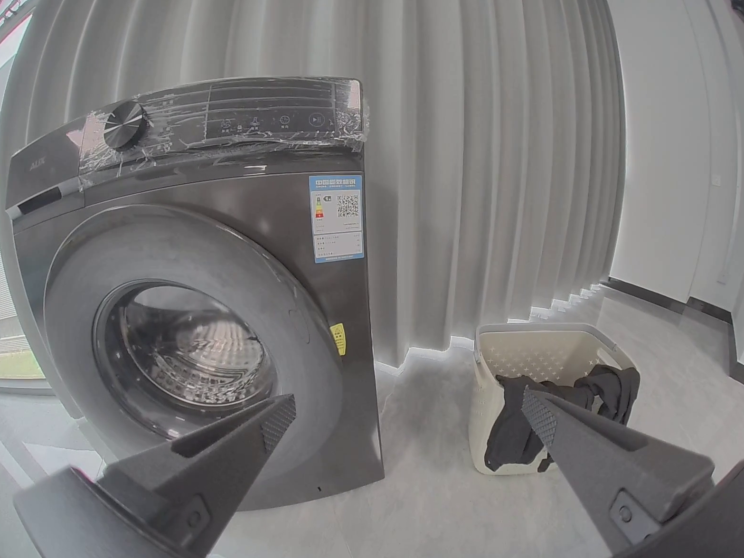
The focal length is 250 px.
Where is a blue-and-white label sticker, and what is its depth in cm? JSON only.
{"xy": [339, 217], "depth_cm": 30.3}
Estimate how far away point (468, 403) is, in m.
0.792
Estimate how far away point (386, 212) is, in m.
0.782
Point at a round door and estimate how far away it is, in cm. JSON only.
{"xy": [185, 355], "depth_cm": 34.6}
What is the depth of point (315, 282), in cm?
31.4
